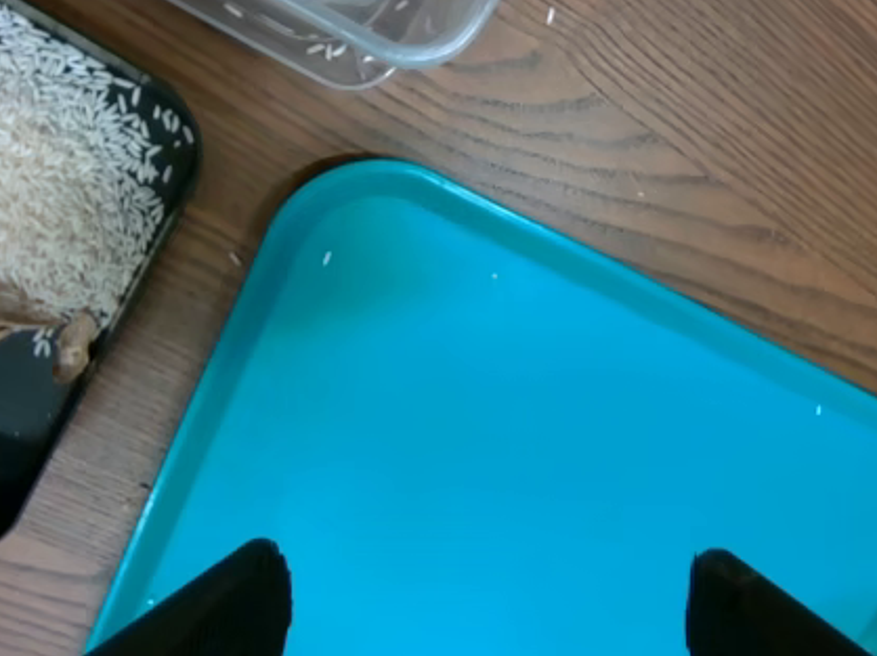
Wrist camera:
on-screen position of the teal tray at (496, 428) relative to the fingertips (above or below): above
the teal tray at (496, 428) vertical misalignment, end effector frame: down by 10 cm
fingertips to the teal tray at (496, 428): 22 cm
